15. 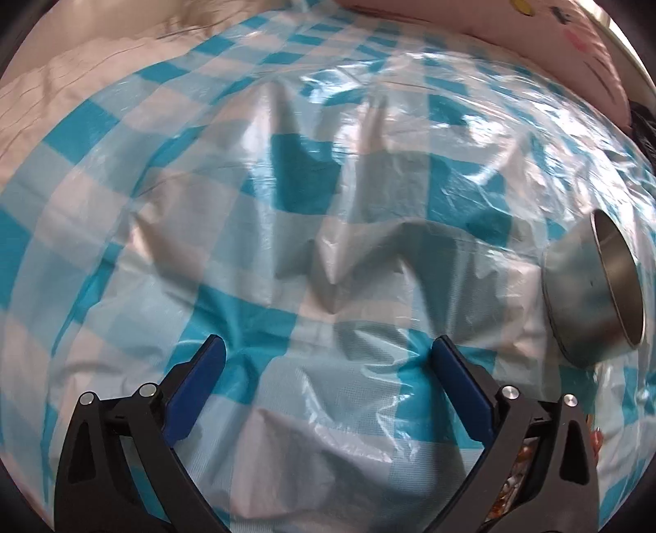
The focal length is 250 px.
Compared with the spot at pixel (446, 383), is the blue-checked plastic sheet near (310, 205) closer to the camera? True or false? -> false
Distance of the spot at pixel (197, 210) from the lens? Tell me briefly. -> Roughly 12.6 centimetres from the viewpoint.
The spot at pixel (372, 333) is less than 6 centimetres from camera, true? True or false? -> false
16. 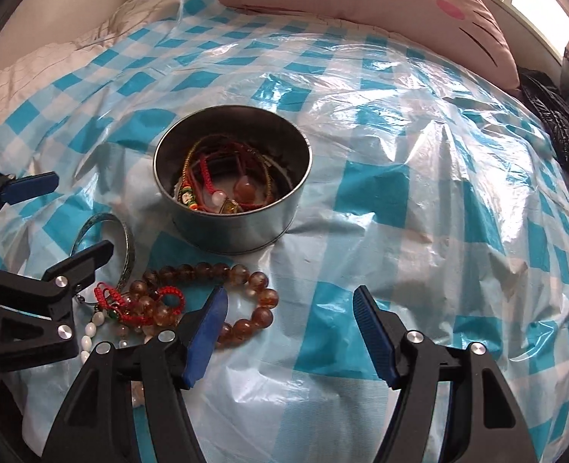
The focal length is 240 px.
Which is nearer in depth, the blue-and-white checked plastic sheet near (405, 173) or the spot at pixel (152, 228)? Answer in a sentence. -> That's the spot at pixel (152, 228).
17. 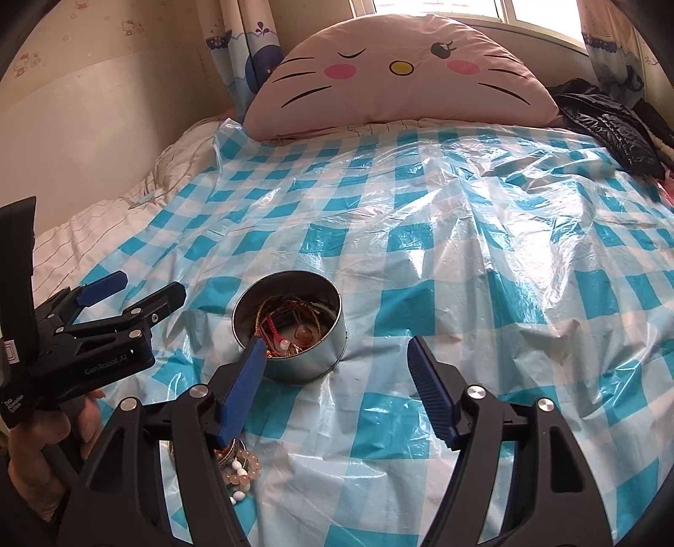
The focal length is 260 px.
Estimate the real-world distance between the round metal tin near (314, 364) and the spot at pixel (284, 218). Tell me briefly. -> Roughly 27.8 centimetres in a straight line.
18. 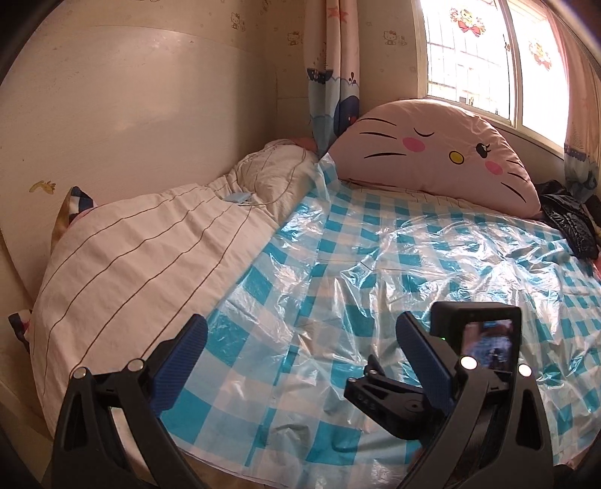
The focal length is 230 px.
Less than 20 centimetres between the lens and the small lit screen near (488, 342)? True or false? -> true
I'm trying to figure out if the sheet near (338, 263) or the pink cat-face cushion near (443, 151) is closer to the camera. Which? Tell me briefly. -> Looks like the sheet.
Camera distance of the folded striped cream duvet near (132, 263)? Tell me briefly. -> Around 23.7 centimetres.
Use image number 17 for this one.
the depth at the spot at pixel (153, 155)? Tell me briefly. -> 73.9 centimetres or so.
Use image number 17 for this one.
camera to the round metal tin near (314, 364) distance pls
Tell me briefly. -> Maybe 20.1 centimetres.
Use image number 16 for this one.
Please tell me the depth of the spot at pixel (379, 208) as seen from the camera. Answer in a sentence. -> I'd say 16.4 centimetres.
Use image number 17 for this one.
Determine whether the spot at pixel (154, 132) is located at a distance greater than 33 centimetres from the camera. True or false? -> true
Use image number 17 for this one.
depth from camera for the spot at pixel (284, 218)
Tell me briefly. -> Maybe 41.6 centimetres.
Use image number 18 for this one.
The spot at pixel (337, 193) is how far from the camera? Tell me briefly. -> Close to 84.3 centimetres.
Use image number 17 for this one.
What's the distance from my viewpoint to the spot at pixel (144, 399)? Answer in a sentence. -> I'd estimate 18.3 centimetres.
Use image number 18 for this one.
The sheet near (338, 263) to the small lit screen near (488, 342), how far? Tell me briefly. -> About 38.6 centimetres, straight-line.
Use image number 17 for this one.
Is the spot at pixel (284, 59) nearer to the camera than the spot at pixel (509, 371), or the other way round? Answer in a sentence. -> The spot at pixel (509, 371) is nearer.
